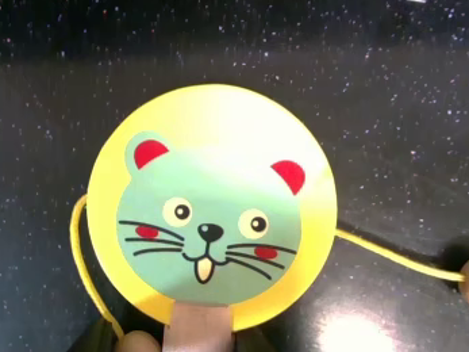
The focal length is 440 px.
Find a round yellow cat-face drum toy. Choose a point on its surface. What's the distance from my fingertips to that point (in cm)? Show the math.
Where the fingertips would meet: pixel (174, 330), depth ≈ 9.9 cm
Round yellow cat-face drum toy: pixel (212, 209), depth ≈ 8.6 cm
Ahead = object depth - fingertip depth = 8.6 - 9.9 = -1.3 cm
Right of the fingertips ≈ 0.7 cm
Down from the fingertips ≈ -2.8 cm
Straight-line distance = √(ahead² + right² + down²) = √((-1.3)² + 0.7² + (-2.8)²) = 3.2 cm
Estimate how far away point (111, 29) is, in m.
0.098
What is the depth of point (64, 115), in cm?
9.9
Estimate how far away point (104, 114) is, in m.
0.099
